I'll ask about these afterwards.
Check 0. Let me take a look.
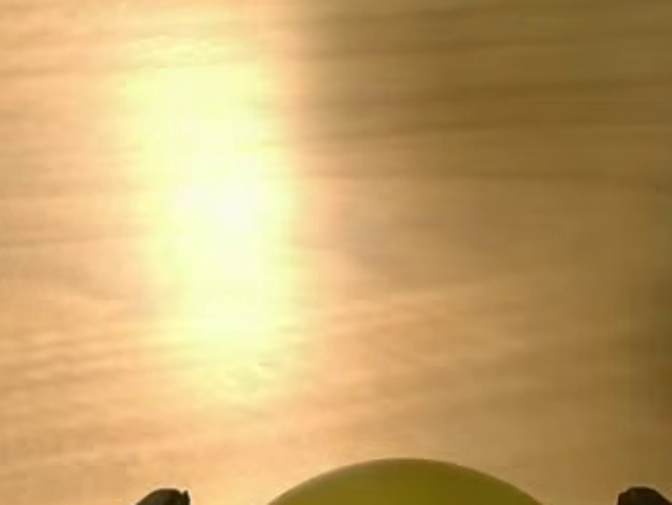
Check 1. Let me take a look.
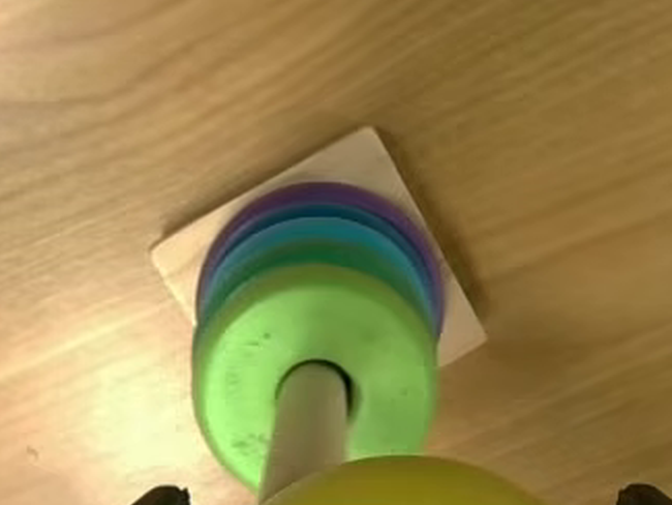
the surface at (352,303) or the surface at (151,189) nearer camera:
The surface at (352,303).
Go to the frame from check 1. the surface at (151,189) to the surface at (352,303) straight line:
12.7 cm.
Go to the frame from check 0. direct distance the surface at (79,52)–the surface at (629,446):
16.5 cm.
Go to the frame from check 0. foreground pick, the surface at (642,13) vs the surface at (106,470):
The surface at (642,13).
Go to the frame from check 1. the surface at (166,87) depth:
27.7 cm.
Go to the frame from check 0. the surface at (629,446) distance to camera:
20.8 cm.
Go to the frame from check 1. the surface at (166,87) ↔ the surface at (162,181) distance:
3.1 cm.
